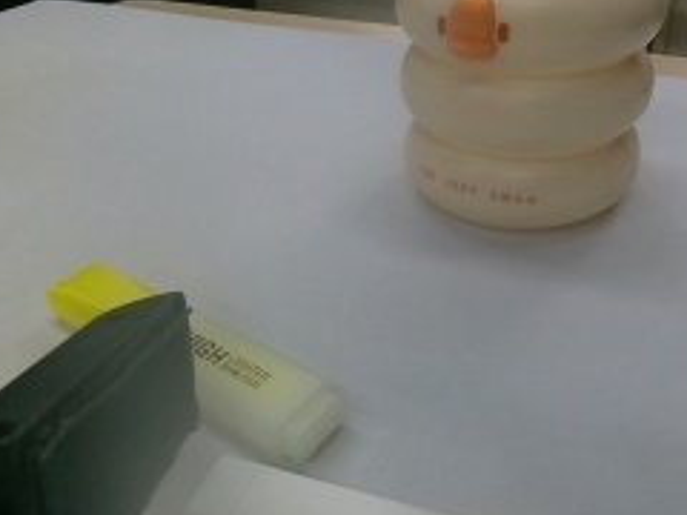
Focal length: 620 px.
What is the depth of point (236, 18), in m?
0.59
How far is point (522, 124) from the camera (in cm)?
22.4
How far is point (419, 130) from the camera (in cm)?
25.7
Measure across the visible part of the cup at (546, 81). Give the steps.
True size ~ 9.7 cm
Edge pixels: (402, 81), (654, 81)
Size in pixels = 654 - 402 = 252 px
